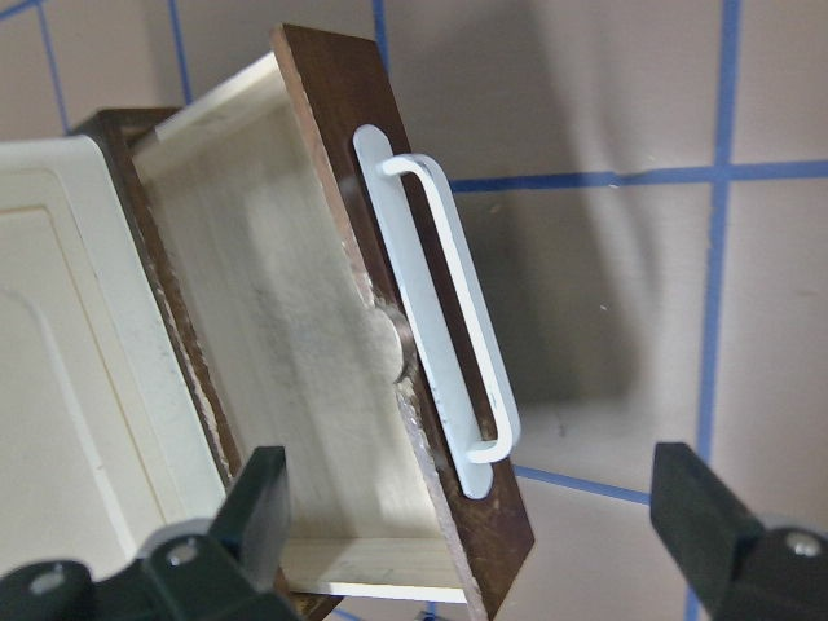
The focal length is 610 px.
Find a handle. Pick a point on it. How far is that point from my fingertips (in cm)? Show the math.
Where the fingertips would meet: at (468, 455), depth ~ 15.9 cm
Handle: at (383, 167), depth ~ 30.3 cm
Forward = object depth - fingertip depth = 30.3 - 15.9 = 14.4 cm
Right of the fingertips ~ -3.2 cm
Down from the fingertips ~ -10.9 cm
Distance = sqrt(forward**2 + right**2 + down**2) = sqrt(14.4**2 + (-3.2)**2 + (-10.9)**2) = 18.3 cm
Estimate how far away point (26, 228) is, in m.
0.30
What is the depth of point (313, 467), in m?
0.44
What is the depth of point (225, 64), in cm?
54.9
